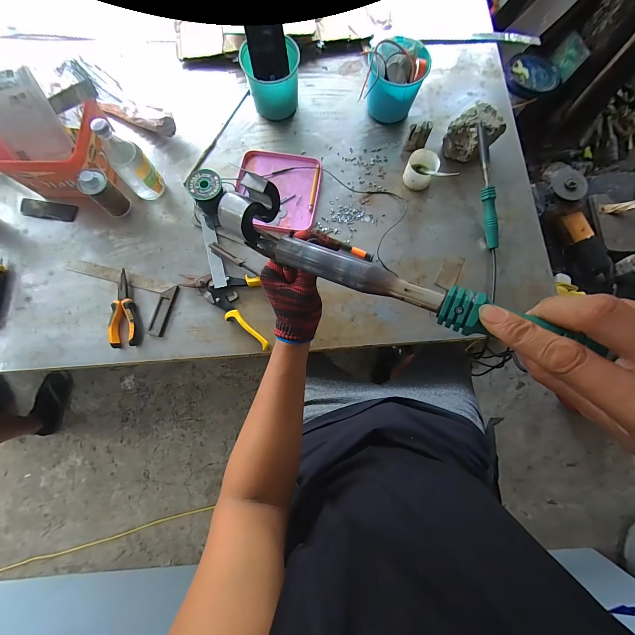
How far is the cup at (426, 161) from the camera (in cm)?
65.7
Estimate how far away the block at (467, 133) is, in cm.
66.3
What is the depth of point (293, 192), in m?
0.655
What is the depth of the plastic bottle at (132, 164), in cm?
58.2
